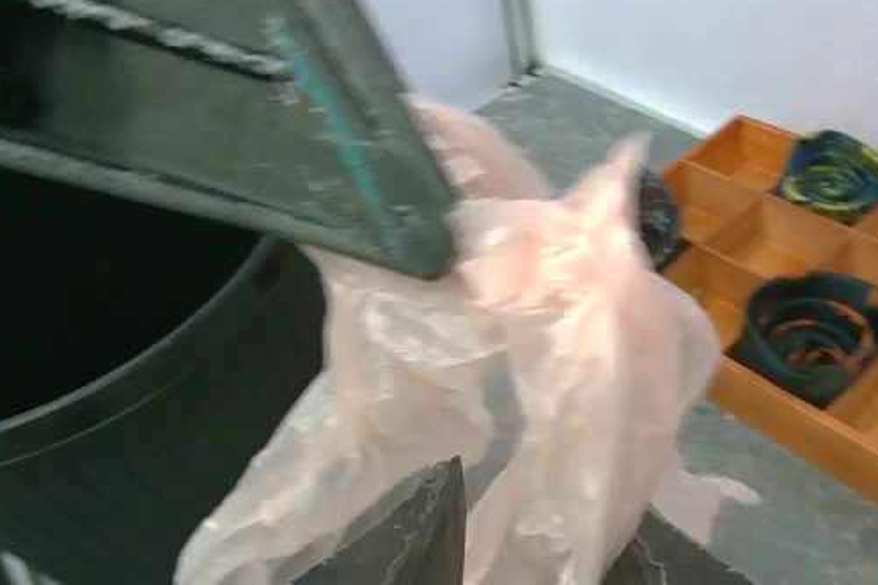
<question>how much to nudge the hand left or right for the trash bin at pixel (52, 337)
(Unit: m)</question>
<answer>0.278 meters to the left.</answer>
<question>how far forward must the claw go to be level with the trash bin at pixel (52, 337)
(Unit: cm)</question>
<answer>Approximately 22.2 centimeters.</answer>
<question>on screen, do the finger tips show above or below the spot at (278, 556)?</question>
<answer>Above.</answer>
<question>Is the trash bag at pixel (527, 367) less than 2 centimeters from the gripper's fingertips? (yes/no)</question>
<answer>No.</answer>
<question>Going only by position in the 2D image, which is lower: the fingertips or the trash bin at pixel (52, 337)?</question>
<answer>The fingertips.</answer>
